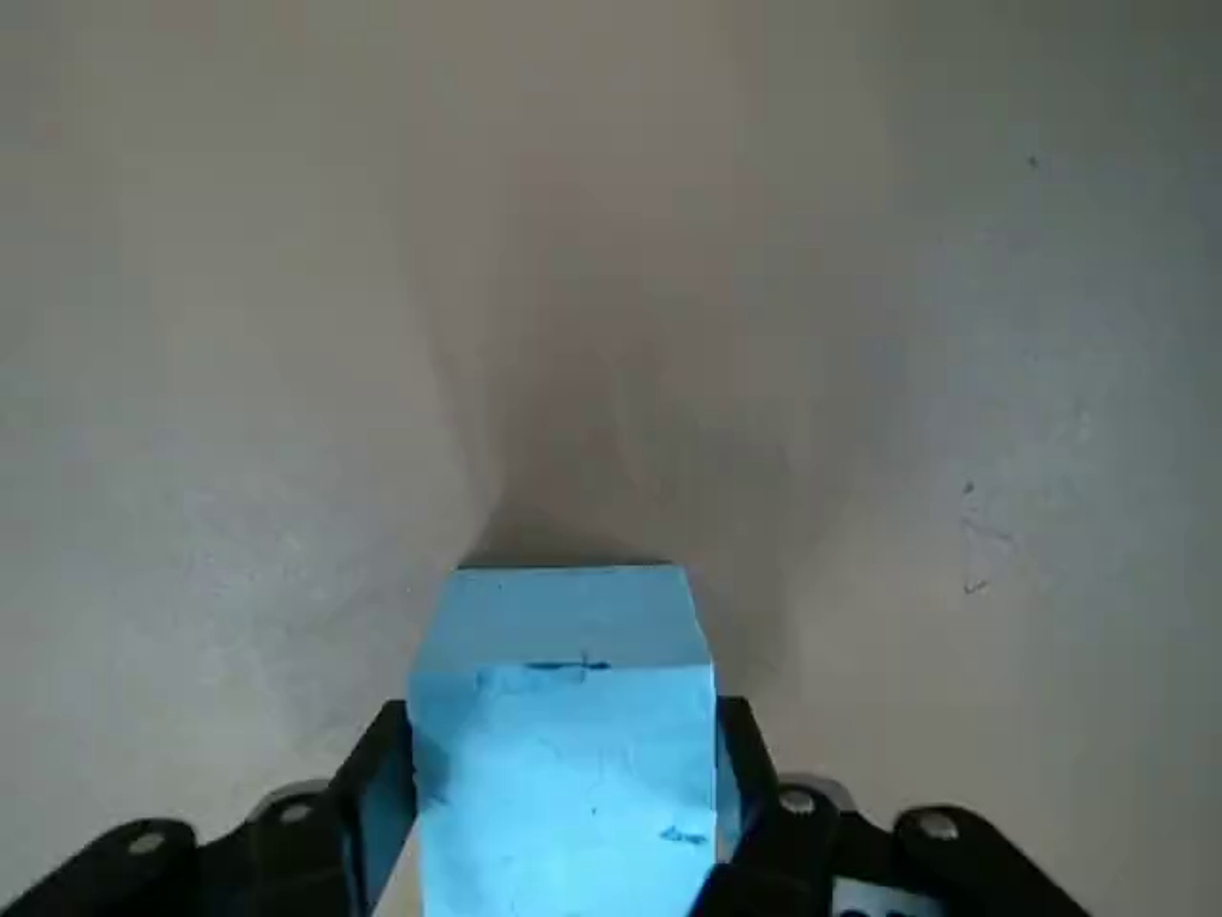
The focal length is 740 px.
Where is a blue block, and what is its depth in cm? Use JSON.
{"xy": [562, 696], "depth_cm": 13.2}
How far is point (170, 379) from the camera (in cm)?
17.9
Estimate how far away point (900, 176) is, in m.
0.18
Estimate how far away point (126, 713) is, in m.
0.19
